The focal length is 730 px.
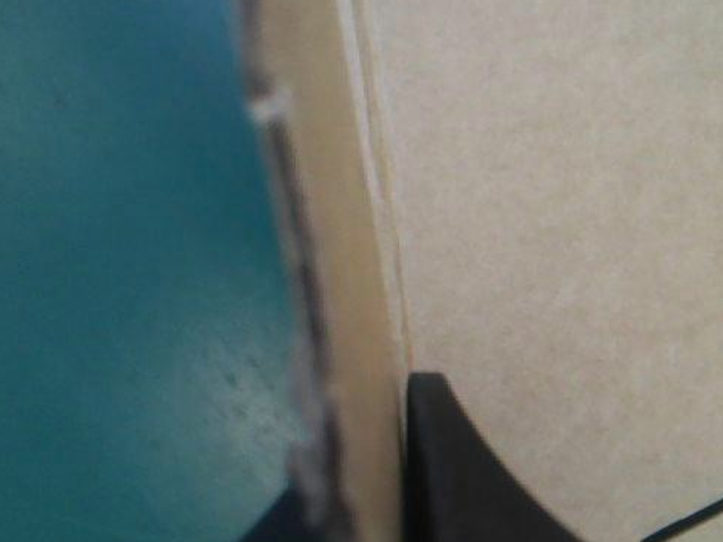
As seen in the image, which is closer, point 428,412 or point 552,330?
point 428,412

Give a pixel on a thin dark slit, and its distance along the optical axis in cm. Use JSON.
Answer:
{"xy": [722, 507], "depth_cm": 23.8}

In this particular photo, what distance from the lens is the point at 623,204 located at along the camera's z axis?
22.1 centimetres

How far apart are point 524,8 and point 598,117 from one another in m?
0.039

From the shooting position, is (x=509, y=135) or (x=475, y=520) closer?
(x=475, y=520)

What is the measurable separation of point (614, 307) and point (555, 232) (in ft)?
0.100

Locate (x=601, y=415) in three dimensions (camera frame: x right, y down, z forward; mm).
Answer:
(77, 47, 236)

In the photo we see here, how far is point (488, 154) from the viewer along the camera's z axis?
221mm

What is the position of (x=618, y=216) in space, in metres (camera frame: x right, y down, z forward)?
(0.079, -0.017, 0.222)

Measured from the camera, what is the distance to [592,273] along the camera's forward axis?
227mm

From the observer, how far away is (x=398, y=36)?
0.713ft

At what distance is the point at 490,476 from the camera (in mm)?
86

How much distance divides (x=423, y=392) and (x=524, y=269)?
0.419ft

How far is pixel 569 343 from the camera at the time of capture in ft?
0.761

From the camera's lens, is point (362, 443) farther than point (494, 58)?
No

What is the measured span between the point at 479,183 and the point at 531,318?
46 millimetres

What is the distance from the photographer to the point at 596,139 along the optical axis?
218 mm

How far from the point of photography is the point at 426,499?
8.6 cm
